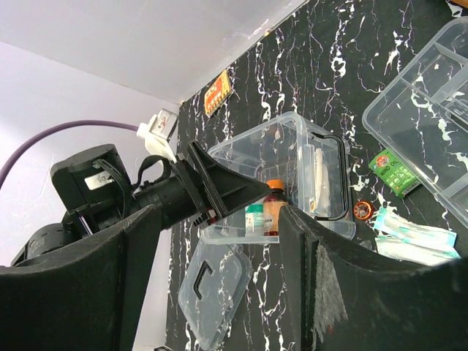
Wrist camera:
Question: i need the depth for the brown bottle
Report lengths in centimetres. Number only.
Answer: 47.2

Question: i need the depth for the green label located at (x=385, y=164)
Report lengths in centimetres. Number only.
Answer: 35.8

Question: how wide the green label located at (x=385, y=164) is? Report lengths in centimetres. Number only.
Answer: 2.9

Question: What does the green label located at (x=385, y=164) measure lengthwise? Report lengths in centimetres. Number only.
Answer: 5.8

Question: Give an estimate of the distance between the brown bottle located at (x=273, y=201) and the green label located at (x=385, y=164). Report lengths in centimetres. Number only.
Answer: 17.8

